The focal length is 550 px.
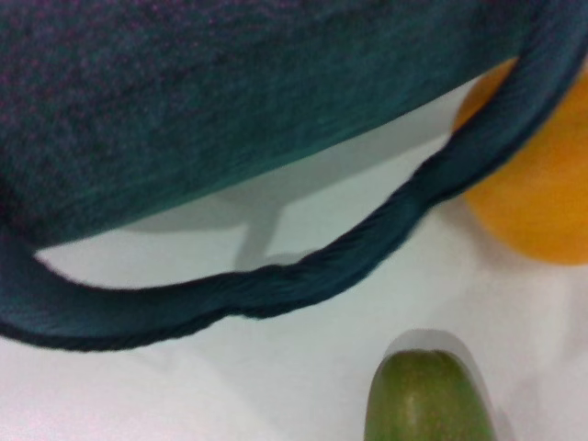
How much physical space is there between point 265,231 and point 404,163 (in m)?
0.060

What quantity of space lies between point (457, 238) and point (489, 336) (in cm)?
3.7

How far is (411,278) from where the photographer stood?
0.675ft

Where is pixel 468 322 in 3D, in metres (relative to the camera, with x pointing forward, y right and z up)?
(0.203, 0.061, -0.037)

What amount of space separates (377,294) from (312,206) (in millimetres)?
41

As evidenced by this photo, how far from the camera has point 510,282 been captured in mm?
206

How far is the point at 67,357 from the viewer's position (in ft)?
0.652

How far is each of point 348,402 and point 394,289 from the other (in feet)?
0.142

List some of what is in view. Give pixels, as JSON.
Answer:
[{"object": "pear", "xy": [427, 402]}]

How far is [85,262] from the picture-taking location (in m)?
0.207

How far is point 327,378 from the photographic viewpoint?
0.198m

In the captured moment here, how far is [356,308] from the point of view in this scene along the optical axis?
0.203 m

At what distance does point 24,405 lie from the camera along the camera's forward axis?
196 millimetres

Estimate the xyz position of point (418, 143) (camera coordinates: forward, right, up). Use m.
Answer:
(0.218, 0.046, 0.031)

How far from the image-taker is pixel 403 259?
207 millimetres
